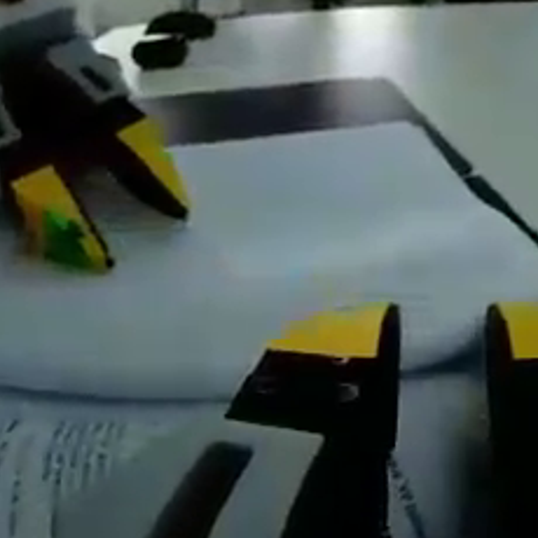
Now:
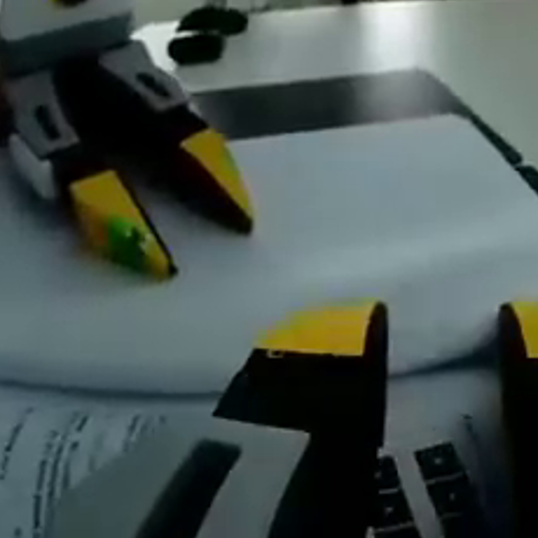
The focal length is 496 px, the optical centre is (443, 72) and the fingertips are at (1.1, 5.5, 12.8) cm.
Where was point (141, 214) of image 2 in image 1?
[81, 211]
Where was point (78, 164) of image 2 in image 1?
[20, 162]
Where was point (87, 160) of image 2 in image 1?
[28, 157]
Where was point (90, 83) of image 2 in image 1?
[32, 80]
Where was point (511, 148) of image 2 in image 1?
[461, 157]
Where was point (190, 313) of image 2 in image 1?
[128, 312]
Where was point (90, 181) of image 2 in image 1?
[30, 178]
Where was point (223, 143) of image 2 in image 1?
[169, 143]
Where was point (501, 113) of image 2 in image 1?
[458, 121]
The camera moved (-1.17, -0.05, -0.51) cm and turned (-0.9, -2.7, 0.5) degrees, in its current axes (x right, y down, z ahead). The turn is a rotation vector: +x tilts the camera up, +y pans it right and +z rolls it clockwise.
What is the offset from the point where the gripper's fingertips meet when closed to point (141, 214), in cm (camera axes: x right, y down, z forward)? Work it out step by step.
Same point in image 1: (81, 211)
Lens distortion: too large to triangulate
Estimated depth ≈ 15.3 cm
Right of the camera ≈ -11.2 cm
Down from the camera ≈ 5.2 cm
From the fingertips = (right, down, depth) − fingertips = (-11.2, 5.2, 15.3) − (1.1, 5.5, 12.8) = (-12.3, -0.3, 2.5) cm
Is that point where the fingertips would close? no
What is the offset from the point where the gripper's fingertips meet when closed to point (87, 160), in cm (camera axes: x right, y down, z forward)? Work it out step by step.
Same point in image 1: (28, 157)
Lens distortion: too large to triangulate
Estimated depth ≈ 16.1 cm
Right of the camera ≈ -14.5 cm
Down from the camera ≈ 3.6 cm
From the fingertips = (right, down, depth) − fingertips = (-14.5, 3.6, 16.1) − (1.1, 5.5, 12.8) = (-15.6, -1.9, 3.3) cm
Is that point where the fingertips would close? no
